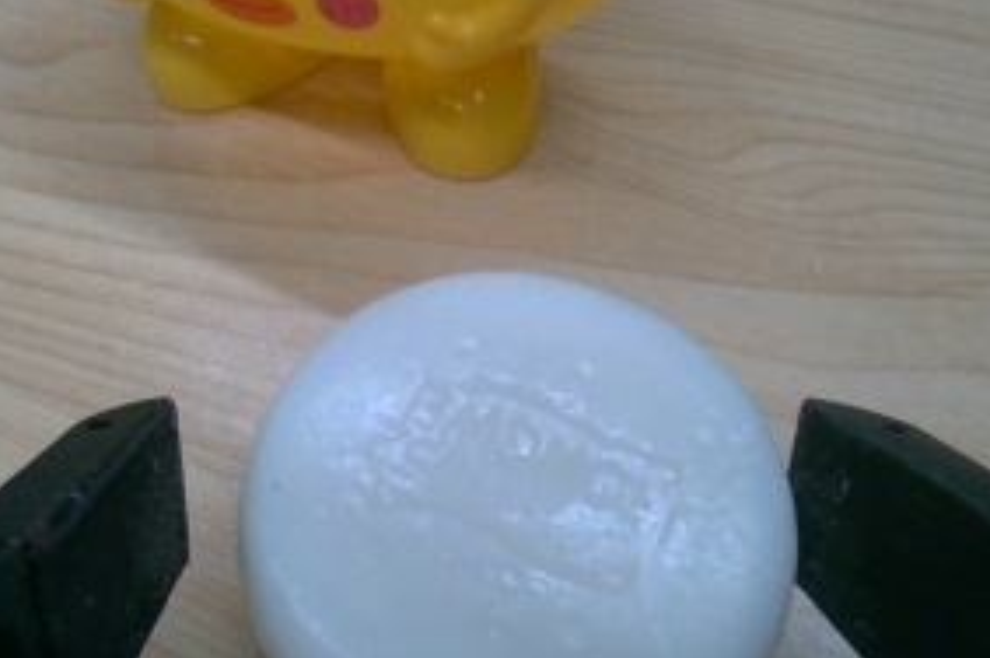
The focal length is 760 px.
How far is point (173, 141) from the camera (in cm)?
16.2
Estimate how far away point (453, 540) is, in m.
0.082
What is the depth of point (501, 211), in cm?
15.1
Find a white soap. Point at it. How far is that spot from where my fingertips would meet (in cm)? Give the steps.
Where the fingertips would meet: at (478, 457), depth ≈ 11.2 cm
White soap: at (519, 523), depth ≈ 8.2 cm
Forward = object depth − fingertip depth = 8.2 − 11.2 = -3.0 cm
Right of the fingertips ≈ 0.2 cm
Down from the fingertips ≈ 0.5 cm
Total distance = √(forward² + right² + down²) = √((-3.0)² + 0.2² + 0.5²) = 3.0 cm
